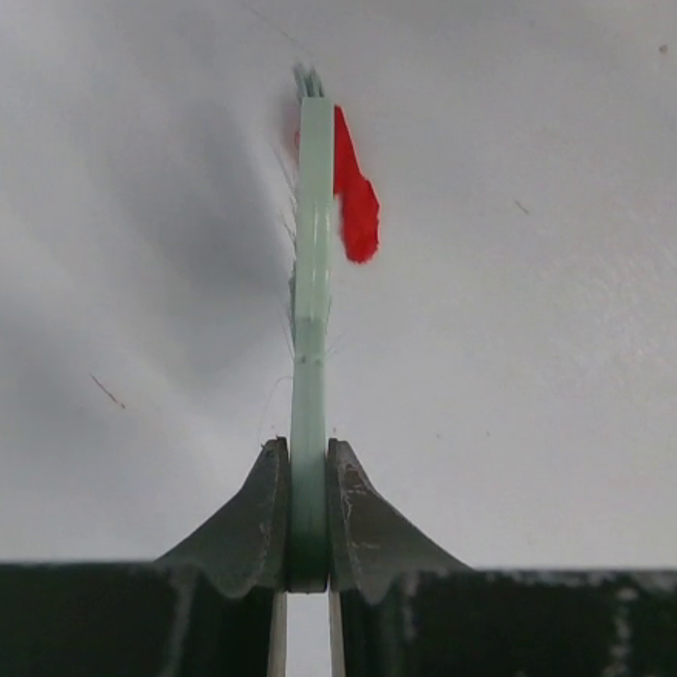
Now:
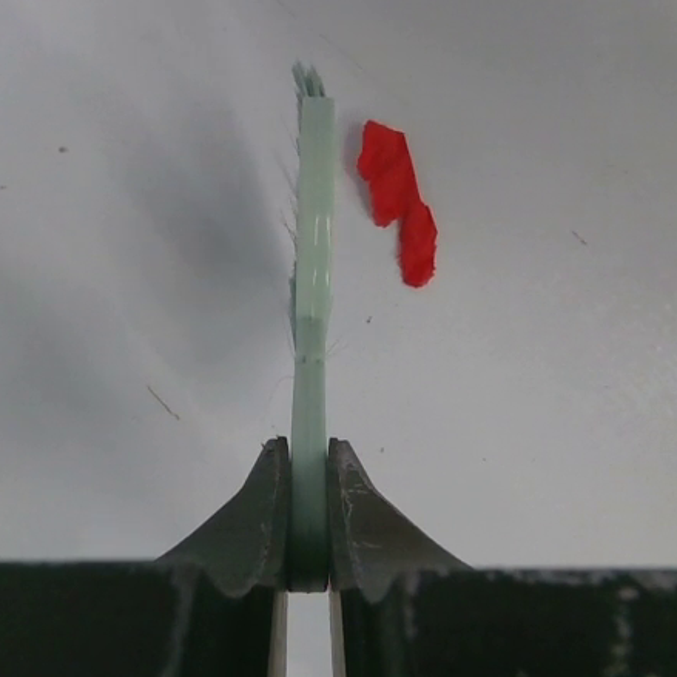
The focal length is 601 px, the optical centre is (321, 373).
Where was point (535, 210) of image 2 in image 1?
[476, 180]
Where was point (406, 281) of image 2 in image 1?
[350, 257]
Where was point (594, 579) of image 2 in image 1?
on the gripper
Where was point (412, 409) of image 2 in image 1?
[362, 387]
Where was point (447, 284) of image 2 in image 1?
[392, 258]
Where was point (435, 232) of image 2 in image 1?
[377, 206]
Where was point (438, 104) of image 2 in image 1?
[374, 77]
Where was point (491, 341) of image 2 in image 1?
[438, 314]
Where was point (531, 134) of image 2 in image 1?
[468, 105]
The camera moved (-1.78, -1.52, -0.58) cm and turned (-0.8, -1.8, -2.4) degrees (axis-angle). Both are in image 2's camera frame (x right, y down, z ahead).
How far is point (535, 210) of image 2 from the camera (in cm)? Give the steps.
Match in image 1: (476, 180)
Lens distortion: small
Corrected for the turn = (476, 180) rotated by (0.8, 1.8, 2.4) degrees = (505, 176)
Disparity in y = 176 - 210 = -34 px
Pixels from centre = 176 - 373 = -197 px
Depth = (focal length * move down - pixels from centre * move ahead) / disparity = (601 * (-1.52) - (-197) * (-0.58)) / (-34) = (-913.52 - 114.26) / (-34) = -1027.78 / (-34) = 30.2 cm
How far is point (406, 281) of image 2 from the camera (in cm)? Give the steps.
Match in image 1: (350, 257)
Lens distortion: small
Corrected for the turn = (350, 257) rotated by (0.8, 1.8, 2.4) degrees = (374, 250)
Disparity in x = 374 - 406 = -32 px
Pixels from centre = 374 - 321 = 53 px
Depth = (focal length * move right - pixels from centre * move ahead) / disparity = (601 * (-1.78) - 53 * (-0.58)) / (-32) = (-1069.78 - (-30.74)) / (-32) = -1039.04 / (-32) = 32.5 cm
